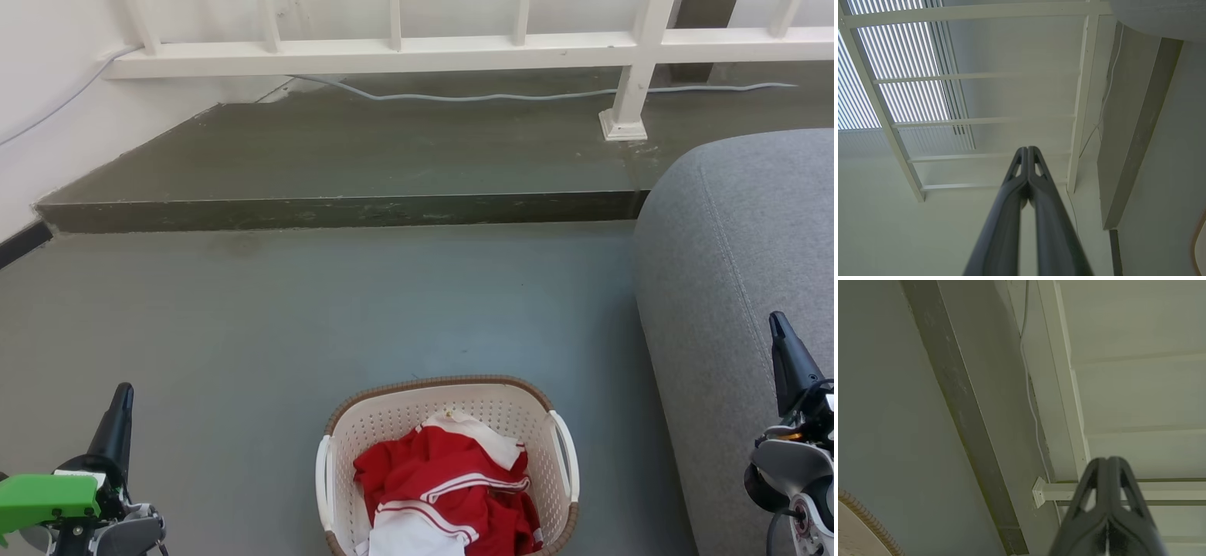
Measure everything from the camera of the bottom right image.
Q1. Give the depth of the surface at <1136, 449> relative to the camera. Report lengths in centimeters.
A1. 94.9 cm

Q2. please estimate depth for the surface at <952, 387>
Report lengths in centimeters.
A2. 77.2 cm

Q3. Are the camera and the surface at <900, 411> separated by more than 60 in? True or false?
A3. False

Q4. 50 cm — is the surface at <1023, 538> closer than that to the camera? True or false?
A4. False

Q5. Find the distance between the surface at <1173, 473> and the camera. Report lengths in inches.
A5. 36.9 in

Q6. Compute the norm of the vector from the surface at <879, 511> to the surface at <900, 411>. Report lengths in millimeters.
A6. 181 mm

